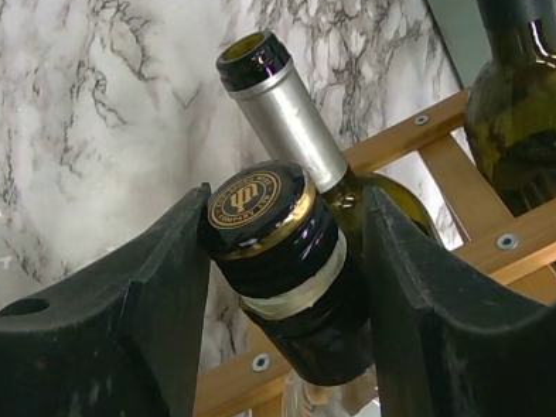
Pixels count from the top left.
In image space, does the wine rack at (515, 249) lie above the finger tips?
No.
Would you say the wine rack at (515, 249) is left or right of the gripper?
That's right.
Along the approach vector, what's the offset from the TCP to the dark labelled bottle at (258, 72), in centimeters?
Roughly 7.2 cm.
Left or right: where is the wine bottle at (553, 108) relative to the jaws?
Right, no doubt.
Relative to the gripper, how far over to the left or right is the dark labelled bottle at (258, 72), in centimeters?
Just about 1.5 cm to the left.
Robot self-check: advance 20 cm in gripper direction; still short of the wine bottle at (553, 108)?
no
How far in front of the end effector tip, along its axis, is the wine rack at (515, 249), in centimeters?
Close to 1.5 cm.
